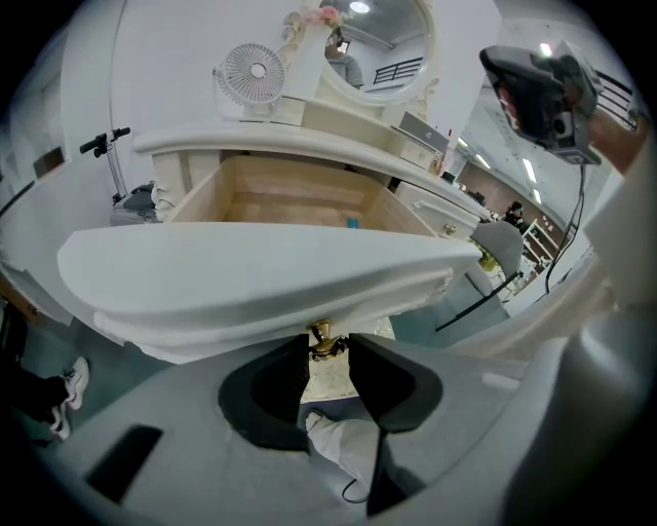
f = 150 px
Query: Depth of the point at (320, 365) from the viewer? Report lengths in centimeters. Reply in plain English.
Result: The point at (320, 365) appears at a camera distance of 27.9cm.
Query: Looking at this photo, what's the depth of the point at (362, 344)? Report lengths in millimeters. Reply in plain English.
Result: The camera is separated from the point at (362, 344) by 80mm.
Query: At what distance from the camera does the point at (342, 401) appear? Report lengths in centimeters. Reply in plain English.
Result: The range from the camera to the point at (342, 401) is 25.6cm.
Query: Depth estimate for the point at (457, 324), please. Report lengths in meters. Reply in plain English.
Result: The distance between the lens and the point at (457, 324) is 1.004m.
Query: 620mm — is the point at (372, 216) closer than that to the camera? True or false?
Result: true
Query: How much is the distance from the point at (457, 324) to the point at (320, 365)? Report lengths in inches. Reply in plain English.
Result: The straight-line distance between the point at (457, 324) and the point at (320, 365) is 52.7in.
